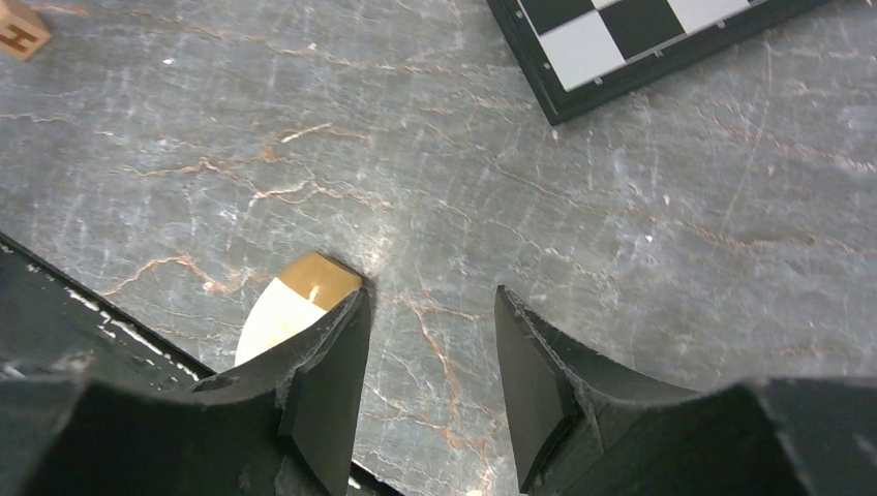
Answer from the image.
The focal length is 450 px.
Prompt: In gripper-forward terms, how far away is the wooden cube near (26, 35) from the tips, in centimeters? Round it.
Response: Approximately 23 cm.

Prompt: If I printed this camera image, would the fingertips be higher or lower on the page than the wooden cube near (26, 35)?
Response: Lower.

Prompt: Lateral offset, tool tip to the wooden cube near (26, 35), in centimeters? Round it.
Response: Left by 29 cm.

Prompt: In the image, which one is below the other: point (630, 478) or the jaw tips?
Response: Point (630, 478).

